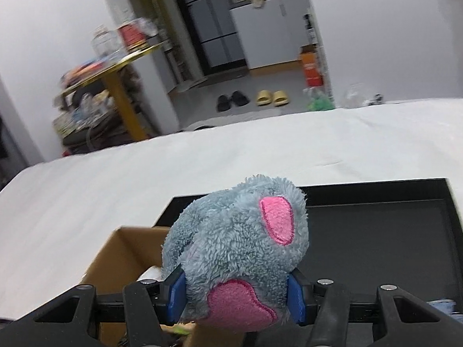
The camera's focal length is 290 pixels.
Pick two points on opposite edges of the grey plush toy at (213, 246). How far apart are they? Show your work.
Real size ≈ 6.2 cm
Edges: (165, 238), (301, 261)
Size in the image = √((301 − 165)² + (261 − 238)²) = 138 px
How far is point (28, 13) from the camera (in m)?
1.17
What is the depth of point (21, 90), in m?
1.28
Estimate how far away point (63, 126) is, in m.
1.51
